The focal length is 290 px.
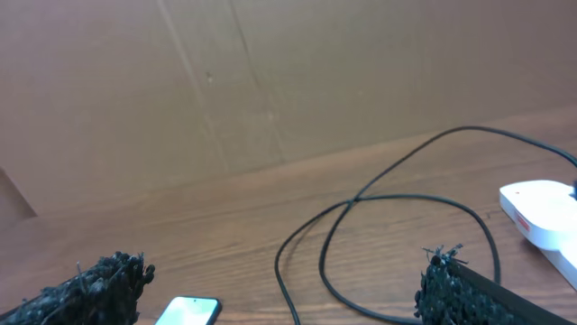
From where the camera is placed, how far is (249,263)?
40.1cm

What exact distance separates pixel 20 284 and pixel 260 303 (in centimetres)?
52.3

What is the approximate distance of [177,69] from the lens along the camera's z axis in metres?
0.623

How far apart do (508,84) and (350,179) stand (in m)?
0.334

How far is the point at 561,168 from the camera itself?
1.235ft

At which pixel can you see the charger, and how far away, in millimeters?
(541, 211), 256 millimeters

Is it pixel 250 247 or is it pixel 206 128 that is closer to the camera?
pixel 250 247

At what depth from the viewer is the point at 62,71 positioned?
0.672 m

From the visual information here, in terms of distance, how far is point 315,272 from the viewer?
35.1cm

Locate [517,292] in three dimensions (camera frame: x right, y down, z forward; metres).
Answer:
(0.206, 0.116, 0.256)

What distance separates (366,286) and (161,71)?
0.579m

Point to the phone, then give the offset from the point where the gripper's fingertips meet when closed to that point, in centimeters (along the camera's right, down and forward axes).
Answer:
(190, 311), offset (-11.3, 14.2, 25.0)

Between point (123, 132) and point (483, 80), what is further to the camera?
point (123, 132)

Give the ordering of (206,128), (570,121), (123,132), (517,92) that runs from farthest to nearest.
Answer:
(123,132)
(206,128)
(517,92)
(570,121)

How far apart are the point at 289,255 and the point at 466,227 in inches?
8.54

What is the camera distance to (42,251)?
65.4 centimetres

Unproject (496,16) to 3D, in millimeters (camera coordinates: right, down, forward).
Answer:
(350, -240, 481)

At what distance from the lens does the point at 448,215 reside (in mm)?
365

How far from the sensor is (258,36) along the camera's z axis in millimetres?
565
